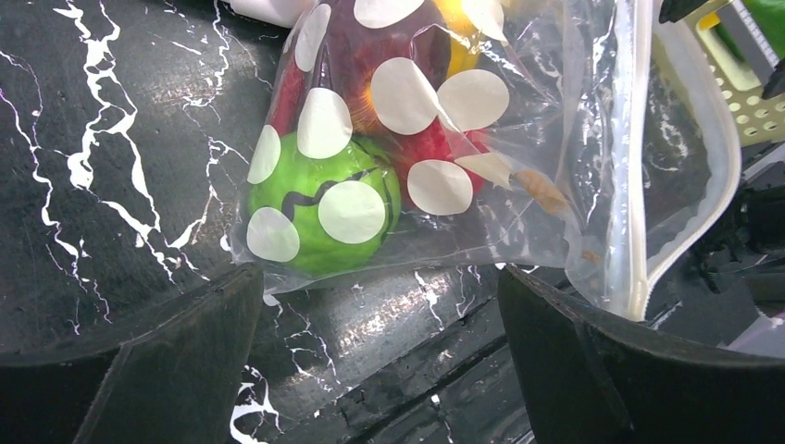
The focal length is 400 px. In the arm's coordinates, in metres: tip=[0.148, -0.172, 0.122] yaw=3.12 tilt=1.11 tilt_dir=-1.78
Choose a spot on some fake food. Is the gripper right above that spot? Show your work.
Fake food: pixel (319, 209)
Where the gripper would land: (320, 286)
Error right in the image ≈ -0.017 m
Error up in the image ≈ 0.030 m
Image right, in the arm's axes = (cos(yaw), sin(yaw)) = (cos(3.12), sin(3.12)) = (-1.000, 0.022)
Image up, in the arm's axes = (-sin(yaw), cos(yaw)) = (-0.022, -1.000)
Move = error right * image right + error up * image up = -0.017 * (-1.000, 0.022) + 0.030 * (-0.022, -1.000) = (0.016, -0.030) m
Target = tip + move = (0.148, -0.172) + (0.016, -0.030) = (0.164, -0.202) m
Length of the move = sqrt(0.016^2 + (-0.030)^2) = 0.034 m
Lined up (within 0.02 m)? 0.034 >= 0.02, so no
